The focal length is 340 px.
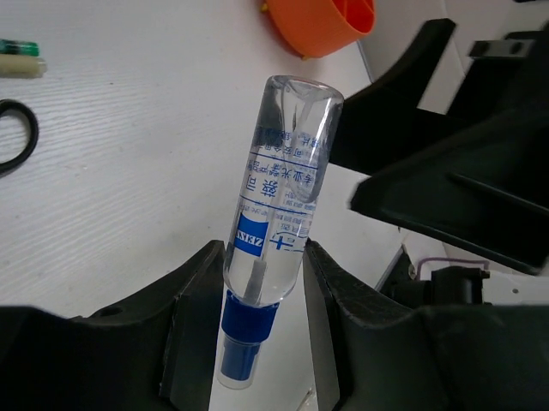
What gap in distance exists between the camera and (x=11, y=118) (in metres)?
0.221

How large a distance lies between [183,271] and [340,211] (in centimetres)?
41.3

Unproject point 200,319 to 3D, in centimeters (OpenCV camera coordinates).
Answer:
(-2.2, 3.1, 9.5)

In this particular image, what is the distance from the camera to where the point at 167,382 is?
0.221 feet

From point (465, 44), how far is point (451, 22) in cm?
51.6

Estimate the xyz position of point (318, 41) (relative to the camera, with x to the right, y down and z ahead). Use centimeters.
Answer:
(5.4, -21.9, 43.2)

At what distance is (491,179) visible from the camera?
119 mm

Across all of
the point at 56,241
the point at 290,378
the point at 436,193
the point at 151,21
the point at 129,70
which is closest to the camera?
the point at 436,193

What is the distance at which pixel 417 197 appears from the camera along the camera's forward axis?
0.386ft

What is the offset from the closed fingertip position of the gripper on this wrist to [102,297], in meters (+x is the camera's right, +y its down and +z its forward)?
(-0.122, 0.048, 0.095)

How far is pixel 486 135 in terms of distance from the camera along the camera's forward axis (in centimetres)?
11.5

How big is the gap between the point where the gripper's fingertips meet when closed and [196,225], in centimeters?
17.8

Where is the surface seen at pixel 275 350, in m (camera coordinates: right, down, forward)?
(-0.001, 0.150, 0.358)

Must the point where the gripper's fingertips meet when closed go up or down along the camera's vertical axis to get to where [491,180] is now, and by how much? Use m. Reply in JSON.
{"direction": "up", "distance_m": 0.027}

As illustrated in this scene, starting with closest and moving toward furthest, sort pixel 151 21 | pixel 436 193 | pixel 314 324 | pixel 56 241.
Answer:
pixel 314 324
pixel 436 193
pixel 56 241
pixel 151 21

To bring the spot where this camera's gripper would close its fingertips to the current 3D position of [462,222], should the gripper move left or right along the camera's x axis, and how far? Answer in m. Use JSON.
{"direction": "right", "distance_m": 0.074}

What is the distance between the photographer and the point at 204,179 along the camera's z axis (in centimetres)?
32.8

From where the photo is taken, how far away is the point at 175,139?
0.312 meters

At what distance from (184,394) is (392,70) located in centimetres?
19.7

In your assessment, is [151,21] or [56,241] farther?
[151,21]

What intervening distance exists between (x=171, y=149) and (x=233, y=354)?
0.220 metres

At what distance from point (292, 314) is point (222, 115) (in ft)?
0.779

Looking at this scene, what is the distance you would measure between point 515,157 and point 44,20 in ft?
1.022

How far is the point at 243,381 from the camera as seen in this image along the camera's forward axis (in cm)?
14.0

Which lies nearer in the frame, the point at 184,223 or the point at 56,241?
the point at 56,241

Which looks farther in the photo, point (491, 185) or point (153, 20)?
point (153, 20)

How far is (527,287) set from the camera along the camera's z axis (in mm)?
414
